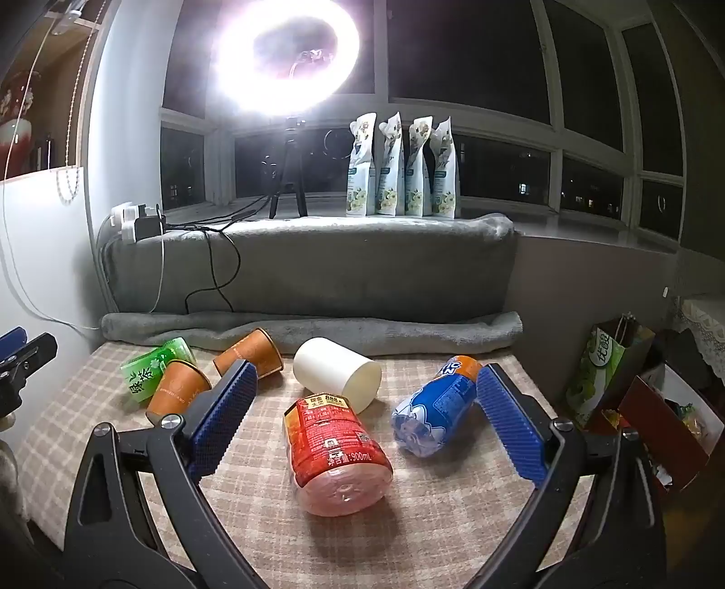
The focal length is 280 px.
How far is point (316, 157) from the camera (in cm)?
111.7
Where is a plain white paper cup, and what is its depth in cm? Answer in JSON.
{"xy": [323, 367], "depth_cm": 31.7}
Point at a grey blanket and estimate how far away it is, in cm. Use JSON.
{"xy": [202, 330], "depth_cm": 43.8}
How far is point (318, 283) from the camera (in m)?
0.450
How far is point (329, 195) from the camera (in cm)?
117.3
